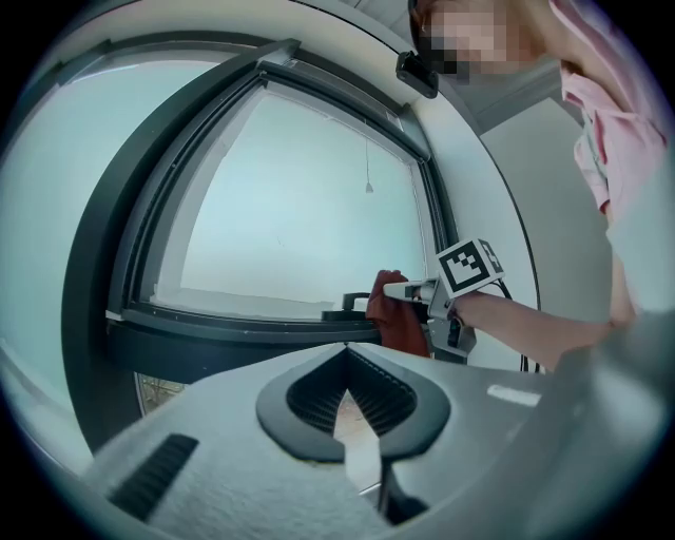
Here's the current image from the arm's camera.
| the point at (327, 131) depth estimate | 47.5 centimetres |
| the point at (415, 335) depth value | 26.9 centimetres |
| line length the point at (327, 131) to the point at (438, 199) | 53.2 centimetres |
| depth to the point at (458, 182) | 57.5 centimetres |
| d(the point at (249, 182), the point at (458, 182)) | 80.9 centimetres |
